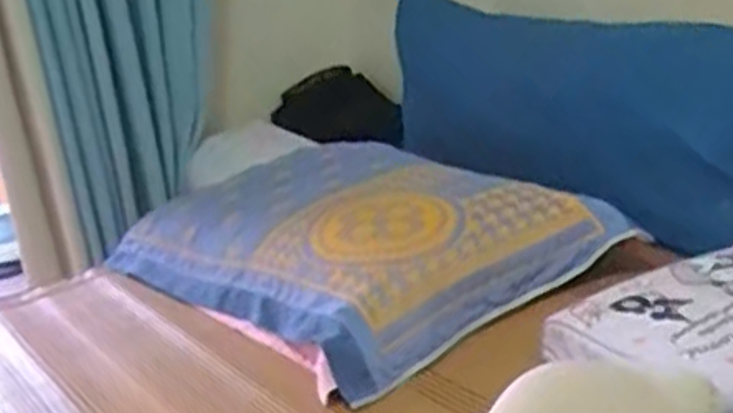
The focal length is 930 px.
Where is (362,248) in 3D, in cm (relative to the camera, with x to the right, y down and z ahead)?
(-0.5, 5.1, 111.5)

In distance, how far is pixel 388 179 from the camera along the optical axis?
1.314 metres

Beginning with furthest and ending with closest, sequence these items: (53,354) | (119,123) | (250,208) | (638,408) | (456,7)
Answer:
(119,123), (456,7), (250,208), (53,354), (638,408)

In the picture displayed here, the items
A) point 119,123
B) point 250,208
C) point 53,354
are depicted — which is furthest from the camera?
point 119,123

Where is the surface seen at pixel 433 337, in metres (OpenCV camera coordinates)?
(0.076, 0.149, 1.056)

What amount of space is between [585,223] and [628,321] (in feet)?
0.802

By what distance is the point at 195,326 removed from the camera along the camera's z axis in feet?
4.078

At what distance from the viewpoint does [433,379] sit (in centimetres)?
103.2

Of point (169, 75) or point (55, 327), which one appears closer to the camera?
point (55, 327)

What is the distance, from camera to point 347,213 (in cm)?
118.6

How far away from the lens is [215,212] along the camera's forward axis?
4.818ft

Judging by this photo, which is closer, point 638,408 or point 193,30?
point 638,408

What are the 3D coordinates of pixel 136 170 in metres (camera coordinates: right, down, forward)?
(-0.596, -0.091, 2.422)

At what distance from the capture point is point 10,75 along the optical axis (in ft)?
7.199

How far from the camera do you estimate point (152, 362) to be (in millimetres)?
1173

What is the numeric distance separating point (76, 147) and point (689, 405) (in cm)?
198.9

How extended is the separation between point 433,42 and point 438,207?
55.8 cm

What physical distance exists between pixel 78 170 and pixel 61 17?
61.1 cm

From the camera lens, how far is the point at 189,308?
49.08 inches

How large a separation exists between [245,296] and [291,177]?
11.60 inches

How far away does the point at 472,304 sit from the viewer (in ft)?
3.582

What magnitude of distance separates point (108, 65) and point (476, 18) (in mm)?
928
